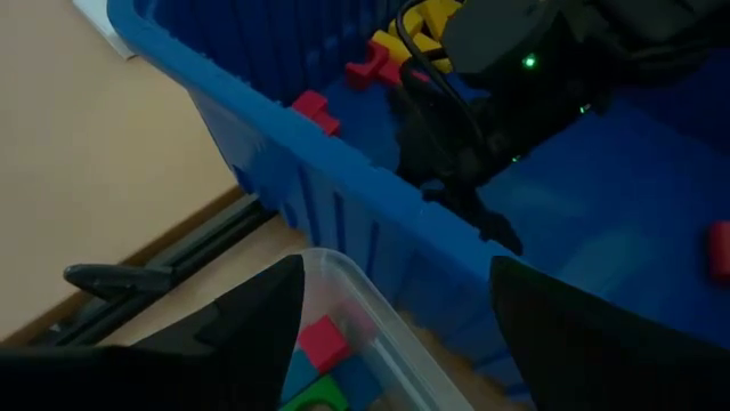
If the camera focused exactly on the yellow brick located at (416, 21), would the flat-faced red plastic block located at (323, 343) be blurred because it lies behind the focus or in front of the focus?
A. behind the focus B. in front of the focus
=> B. in front of the focus
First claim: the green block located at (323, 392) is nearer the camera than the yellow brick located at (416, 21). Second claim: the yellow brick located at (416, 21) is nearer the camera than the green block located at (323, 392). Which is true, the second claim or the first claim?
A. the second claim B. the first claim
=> B. the first claim
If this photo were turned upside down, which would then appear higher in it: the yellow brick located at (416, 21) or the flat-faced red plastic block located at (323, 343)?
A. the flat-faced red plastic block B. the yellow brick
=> A. the flat-faced red plastic block
